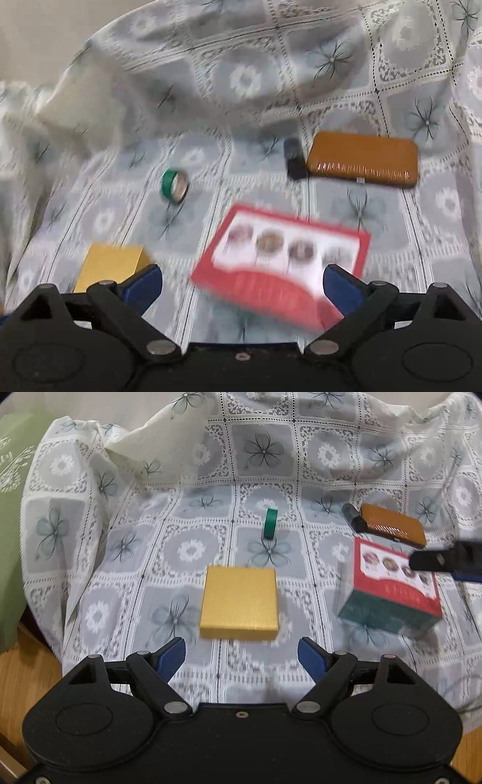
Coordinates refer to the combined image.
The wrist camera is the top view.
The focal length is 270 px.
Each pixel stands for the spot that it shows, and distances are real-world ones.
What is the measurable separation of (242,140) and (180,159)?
11.0 cm

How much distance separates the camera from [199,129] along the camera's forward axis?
1.493 feet

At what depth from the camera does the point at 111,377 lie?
0.04 m

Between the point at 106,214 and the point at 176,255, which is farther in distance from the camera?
the point at 106,214

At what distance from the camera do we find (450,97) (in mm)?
269

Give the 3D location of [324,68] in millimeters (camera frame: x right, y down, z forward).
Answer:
(113, -172, 337)

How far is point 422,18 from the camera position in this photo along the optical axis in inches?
9.53

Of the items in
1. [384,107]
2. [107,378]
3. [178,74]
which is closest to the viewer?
[107,378]

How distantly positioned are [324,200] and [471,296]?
213 millimetres

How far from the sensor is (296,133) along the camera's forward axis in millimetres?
419

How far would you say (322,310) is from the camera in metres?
0.19

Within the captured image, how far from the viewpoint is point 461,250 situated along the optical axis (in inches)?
9.07

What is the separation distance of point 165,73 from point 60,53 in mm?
266

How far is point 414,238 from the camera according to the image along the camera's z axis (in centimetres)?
26.2

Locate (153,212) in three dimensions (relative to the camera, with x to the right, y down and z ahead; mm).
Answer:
(-130, 24, 398)

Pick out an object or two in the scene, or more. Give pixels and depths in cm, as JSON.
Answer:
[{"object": "brown case", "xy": [363, 159], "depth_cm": 34.4}]

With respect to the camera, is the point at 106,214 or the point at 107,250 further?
the point at 106,214

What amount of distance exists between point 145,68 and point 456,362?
43.8cm
